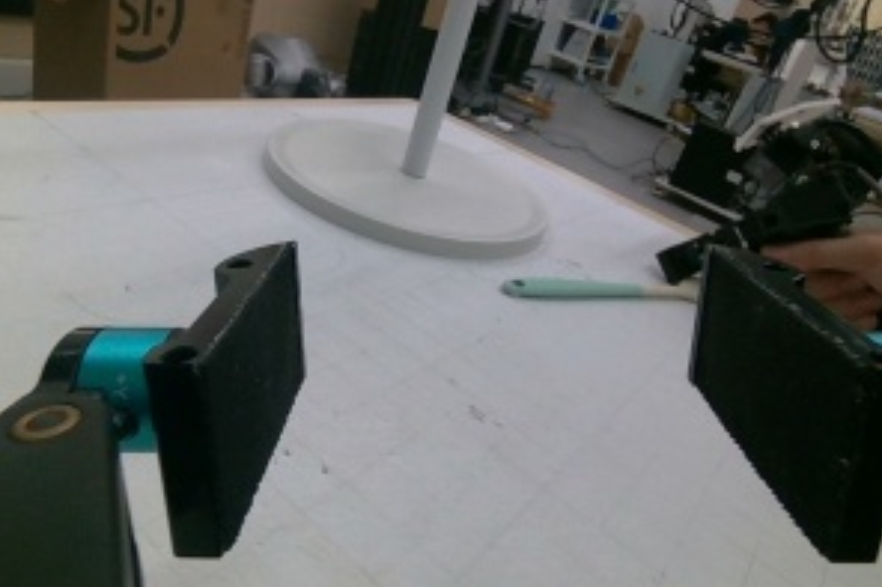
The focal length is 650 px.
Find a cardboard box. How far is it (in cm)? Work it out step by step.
Pixel: (141, 31)
Endpoints: (37, 19), (248, 19)
Apparent span = 248 - 37 = 211 px
Real span ≈ 55.3 cm
Depth = focal length × real span / apparent span = 650 × 55.3 / 211 = 170.4 cm
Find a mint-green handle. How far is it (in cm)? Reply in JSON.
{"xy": [537, 287], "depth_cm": 38.1}
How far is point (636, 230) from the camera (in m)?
0.548
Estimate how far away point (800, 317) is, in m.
0.079
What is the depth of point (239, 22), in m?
1.930
